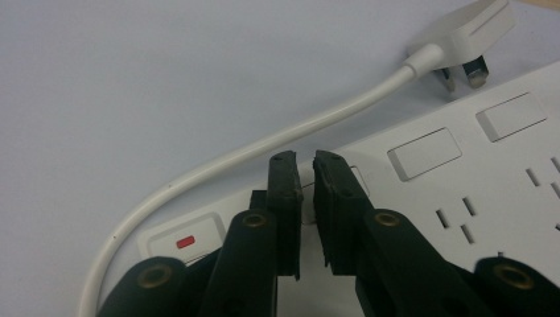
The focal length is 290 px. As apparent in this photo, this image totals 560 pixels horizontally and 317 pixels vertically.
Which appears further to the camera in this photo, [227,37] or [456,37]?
[227,37]

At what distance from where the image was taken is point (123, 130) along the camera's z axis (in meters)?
0.145

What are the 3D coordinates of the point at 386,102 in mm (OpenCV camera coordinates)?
(56, -29, 151)

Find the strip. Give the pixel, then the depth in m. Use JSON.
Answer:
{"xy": [462, 192], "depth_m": 0.115}

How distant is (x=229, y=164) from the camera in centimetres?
12.7

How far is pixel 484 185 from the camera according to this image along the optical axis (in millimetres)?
116

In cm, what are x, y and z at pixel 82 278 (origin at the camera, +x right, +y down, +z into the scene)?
(-8.9, 5.4, 12.8)

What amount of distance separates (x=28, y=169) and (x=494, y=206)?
0.211 metres

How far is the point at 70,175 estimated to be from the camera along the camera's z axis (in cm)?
13.9

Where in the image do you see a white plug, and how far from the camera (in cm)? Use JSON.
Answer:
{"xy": [473, 33], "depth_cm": 12.0}

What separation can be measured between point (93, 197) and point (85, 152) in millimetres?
23

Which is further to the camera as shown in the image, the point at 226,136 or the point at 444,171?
the point at 226,136

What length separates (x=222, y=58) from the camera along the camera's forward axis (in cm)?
15.6

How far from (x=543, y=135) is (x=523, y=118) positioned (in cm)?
1.1

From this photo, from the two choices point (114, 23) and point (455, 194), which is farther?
point (114, 23)

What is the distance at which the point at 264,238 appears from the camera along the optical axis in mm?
64

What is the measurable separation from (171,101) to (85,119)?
4.4cm

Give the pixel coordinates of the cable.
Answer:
[278,141]

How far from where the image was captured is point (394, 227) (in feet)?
0.219

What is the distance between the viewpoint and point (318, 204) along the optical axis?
0.283ft
